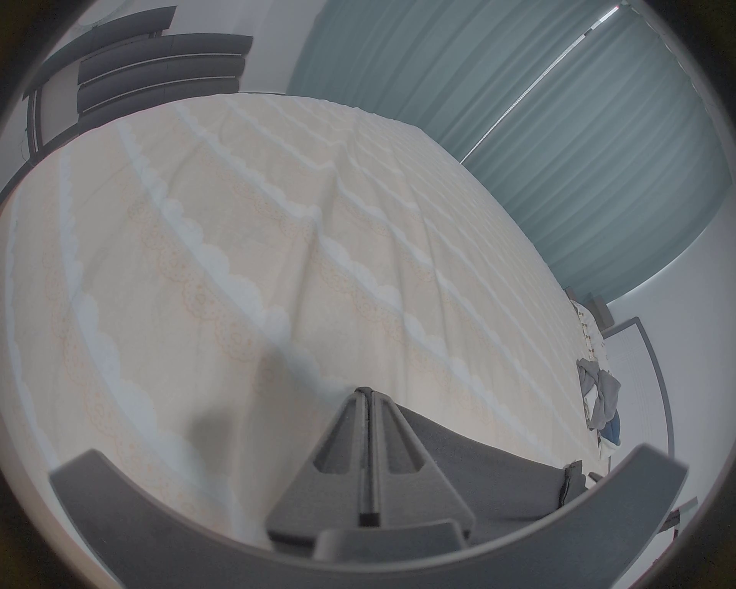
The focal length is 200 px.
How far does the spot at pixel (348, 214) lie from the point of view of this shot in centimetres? Roughly 17.6 centimetres from the viewpoint.
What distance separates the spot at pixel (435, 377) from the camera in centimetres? 13.7 centimetres.
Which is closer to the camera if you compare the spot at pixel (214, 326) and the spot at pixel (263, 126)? The spot at pixel (214, 326), I think.
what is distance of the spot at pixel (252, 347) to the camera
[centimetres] I'd estimate 8.8 centimetres.
